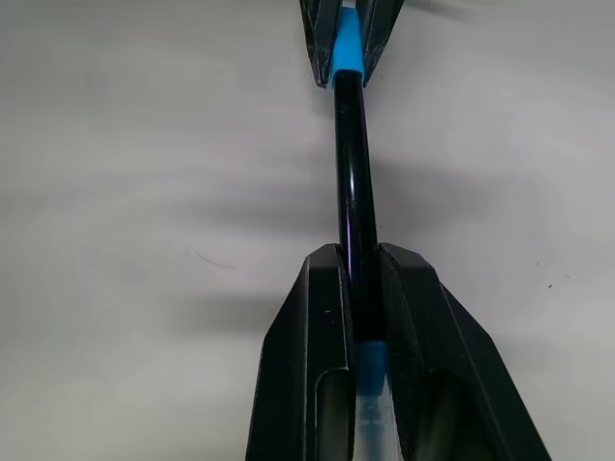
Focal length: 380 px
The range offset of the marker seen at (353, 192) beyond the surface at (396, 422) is 27 millimeters.
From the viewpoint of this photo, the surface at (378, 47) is 122 millimeters away.
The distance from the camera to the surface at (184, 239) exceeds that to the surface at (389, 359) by 71 millimeters.
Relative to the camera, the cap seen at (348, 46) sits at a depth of 115 millimeters.
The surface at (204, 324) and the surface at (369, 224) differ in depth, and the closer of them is the surface at (369, 224).
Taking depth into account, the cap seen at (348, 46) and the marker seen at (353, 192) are 48 millimeters apart.
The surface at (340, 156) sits 105 millimeters from the camera.
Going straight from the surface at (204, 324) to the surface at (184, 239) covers 33 millimeters.
